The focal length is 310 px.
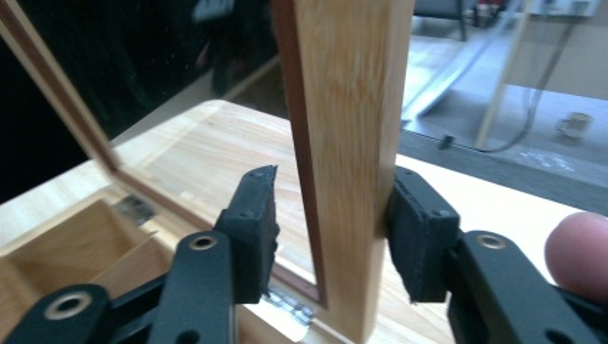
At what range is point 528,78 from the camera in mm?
1239

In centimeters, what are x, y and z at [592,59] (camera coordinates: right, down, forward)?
(102.7, -39.8, 110.1)

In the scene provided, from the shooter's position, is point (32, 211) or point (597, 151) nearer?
point (32, 211)

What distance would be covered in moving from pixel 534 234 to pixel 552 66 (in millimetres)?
1245

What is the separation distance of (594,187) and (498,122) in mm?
555

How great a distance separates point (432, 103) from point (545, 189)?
782 mm

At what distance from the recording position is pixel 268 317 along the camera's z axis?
0.163 meters

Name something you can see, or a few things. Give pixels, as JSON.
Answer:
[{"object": "raised lid", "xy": [344, 144]}]

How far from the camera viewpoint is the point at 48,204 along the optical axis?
35.4 centimetres

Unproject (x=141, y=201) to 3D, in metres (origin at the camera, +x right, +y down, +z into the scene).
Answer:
(-0.124, 0.023, 0.237)

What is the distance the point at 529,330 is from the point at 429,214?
2.9 cm

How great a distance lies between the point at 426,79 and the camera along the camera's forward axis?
2.193 m

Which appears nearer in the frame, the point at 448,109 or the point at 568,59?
the point at 568,59

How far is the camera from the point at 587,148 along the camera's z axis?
1454 mm

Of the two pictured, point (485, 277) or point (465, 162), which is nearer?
point (485, 277)

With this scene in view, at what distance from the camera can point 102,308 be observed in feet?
0.178

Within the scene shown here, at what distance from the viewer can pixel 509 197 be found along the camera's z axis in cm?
31.8

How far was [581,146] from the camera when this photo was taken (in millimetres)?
1463
